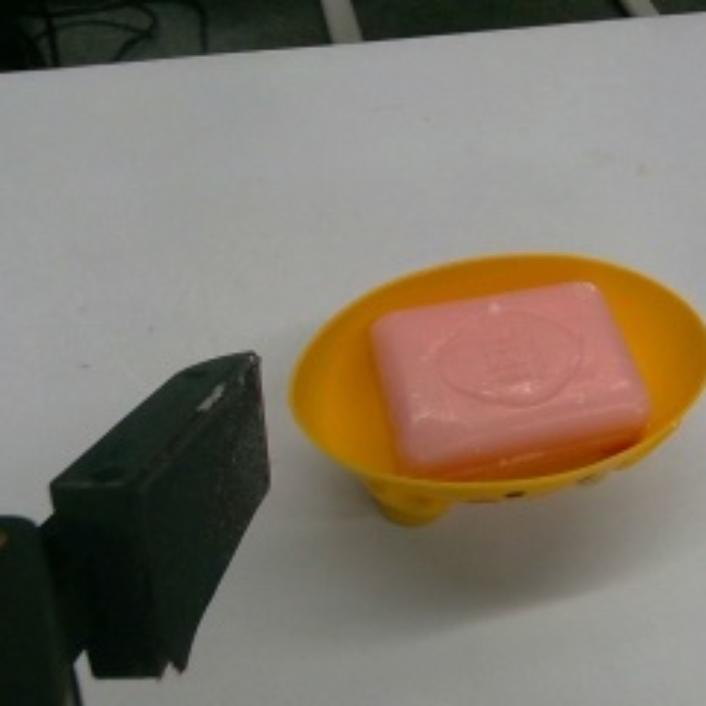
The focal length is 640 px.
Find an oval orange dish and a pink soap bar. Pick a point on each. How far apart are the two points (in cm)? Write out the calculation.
Oval orange dish: pixel (339, 410), depth ≈ 18.9 cm
Pink soap bar: pixel (519, 404), depth ≈ 18.1 cm
Gap across the image ≈ 5.2 cm
Depth gap = 18.9 - 18.1 = 0.8 cm
Straight-line distance = √(gap across the image² + depth gap²) = √(5.2² + 0.8²) = 5.3 cm
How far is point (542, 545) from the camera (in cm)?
21.5
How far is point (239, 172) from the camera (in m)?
0.294
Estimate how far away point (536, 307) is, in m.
0.198
